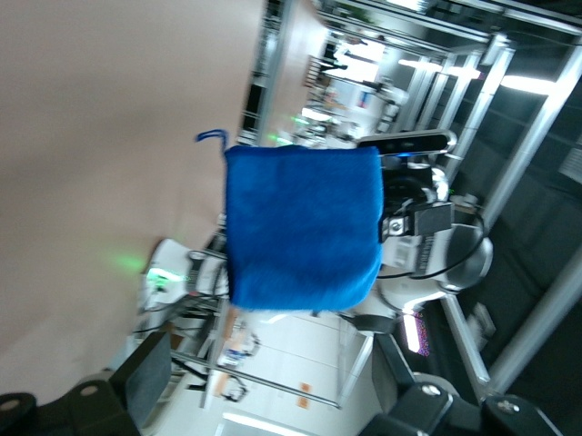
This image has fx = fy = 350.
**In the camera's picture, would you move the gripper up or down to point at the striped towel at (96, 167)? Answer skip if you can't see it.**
skip

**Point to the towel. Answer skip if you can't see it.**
(305, 227)

